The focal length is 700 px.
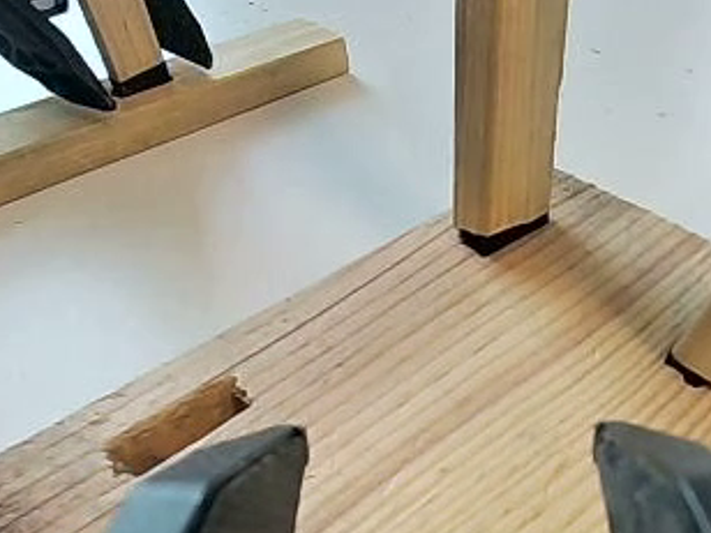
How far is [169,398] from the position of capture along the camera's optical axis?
0.194m

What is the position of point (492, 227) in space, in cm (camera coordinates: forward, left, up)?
(23.0, -4.4, 1.3)

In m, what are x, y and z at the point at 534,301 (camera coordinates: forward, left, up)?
(0.209, -0.054, -0.010)

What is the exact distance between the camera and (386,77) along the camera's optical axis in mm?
382

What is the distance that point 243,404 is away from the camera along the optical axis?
0.195m

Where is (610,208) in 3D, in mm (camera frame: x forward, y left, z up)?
(240, -88, 21)

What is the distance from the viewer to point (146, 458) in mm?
188

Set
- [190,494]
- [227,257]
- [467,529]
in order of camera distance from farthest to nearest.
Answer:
[227,257] > [467,529] > [190,494]

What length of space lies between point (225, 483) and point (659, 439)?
0.055 meters

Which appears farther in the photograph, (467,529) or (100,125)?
(100,125)

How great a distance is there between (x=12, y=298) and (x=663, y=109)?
0.287 metres

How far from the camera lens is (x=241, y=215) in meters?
0.300

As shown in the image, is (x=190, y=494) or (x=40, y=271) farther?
(x=40, y=271)

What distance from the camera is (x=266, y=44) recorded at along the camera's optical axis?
0.381 meters

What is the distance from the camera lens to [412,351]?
19.8cm

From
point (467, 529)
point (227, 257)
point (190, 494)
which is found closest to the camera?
point (190, 494)

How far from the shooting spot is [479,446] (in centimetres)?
17.0

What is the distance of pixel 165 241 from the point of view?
290 mm

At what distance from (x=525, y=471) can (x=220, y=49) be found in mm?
282

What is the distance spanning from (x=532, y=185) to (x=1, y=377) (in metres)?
0.179

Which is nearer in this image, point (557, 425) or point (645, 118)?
point (557, 425)

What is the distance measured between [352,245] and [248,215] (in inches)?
1.85

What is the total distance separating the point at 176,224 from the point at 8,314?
0.221 feet
